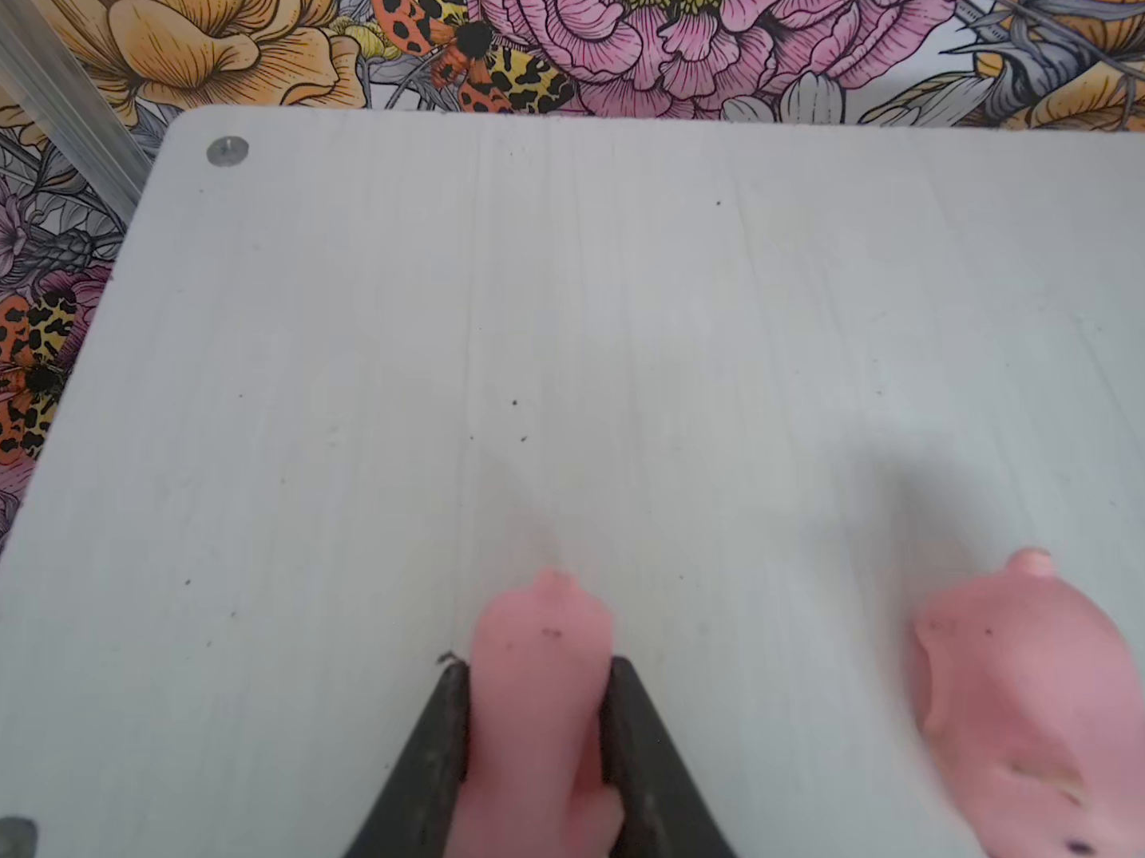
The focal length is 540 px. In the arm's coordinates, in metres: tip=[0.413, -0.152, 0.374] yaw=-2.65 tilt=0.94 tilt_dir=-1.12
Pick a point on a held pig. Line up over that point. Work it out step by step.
Held pig: pixel (538, 632)
Where the gripper would land: (535, 698)
Error right in the picture ≈ 0.000 m
Error up in the picture ≈ 0.009 m
Picture right, in the arm's axes = (cos(yaw), sin(yaw)) = (cos(-2.65), sin(-2.65)) = (-0.882, -0.472)
Picture up, in the arm's axes = (-sin(yaw), cos(yaw)) = (0.472, -0.882)
Move = error right × picture right + error up × picture up = 0.000 × (-0.882, -0.472) + 0.009 × (0.472, -0.882) = (0.004, -0.008) m
New position = tip + move = (0.413, -0.152) + (0.004, -0.008) = (0.417, -0.160) m
Distance to move = √(0.004² + (-0.008)²) = 0.009 m
Lined up before moving (within 0.02 m)? 0.009 < 0.02, so yes
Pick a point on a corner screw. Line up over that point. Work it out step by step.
Corner screw: pixel (228, 149)
Where the gripper would land: (535, 698)
Error right in the picture ≈ -0.091 m
Error up in the picture ≈ 0.137 m
Picture right, in the arm's axes = (cos(yaw), sin(yaw)) = (cos(-2.65), sin(-2.65)) = (-0.882, -0.472)
Picture up, in the arm's axes = (-sin(yaw), cos(yaw)) = (0.472, -0.882)
Move = error right × picture right + error up × picture up = -0.091 × (-0.882, -0.472) + 0.137 × (0.472, -0.882) = (0.145, -0.078) m
New position = tip + move = (0.413, -0.152) + (0.145, -0.078) = (0.558, -0.230) m
Distance to move = √(0.145² + (-0.078)²) = 0.165 m
Lined up before moving (within 0.02 m)? 0.165 ≥ 0.02, so no
